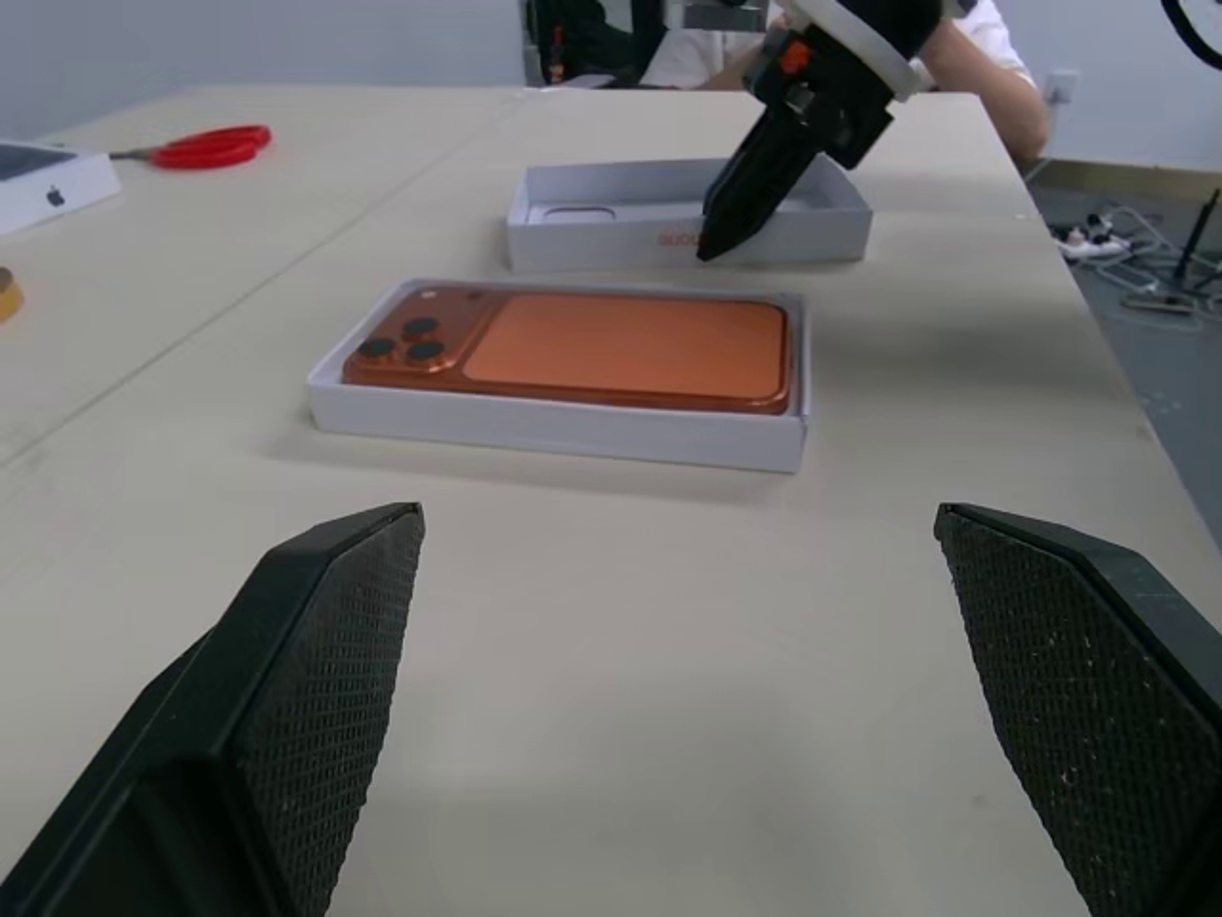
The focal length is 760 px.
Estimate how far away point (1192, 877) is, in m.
0.061
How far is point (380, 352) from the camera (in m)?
0.271
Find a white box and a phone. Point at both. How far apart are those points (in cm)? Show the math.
White box: at (690, 438), depth ≈ 24.4 cm
Phone: at (659, 352), depth ≈ 27.0 cm
Offset across the image ≈ 3.3 cm
Depth offset = 27.0 - 24.4 = 2.6 cm
Distance = sqrt(offset across the image^2 + depth offset^2) = sqrt(3.3^2 + 2.6^2) = 4.2 cm
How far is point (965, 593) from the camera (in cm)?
9.6
